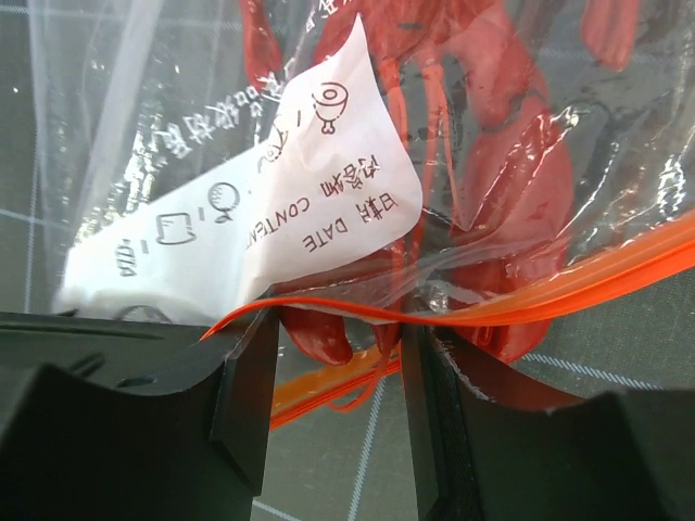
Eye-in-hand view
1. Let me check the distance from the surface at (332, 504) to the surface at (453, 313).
~13.1 centimetres
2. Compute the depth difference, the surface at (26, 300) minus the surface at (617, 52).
~10.5 centimetres
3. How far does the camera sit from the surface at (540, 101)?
~13.8 centimetres
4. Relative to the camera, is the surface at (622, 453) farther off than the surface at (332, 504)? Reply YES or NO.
NO
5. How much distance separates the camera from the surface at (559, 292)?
~10.5 centimetres
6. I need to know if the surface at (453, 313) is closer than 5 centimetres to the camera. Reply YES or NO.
NO
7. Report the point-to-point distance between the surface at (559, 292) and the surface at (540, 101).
~7.0 centimetres
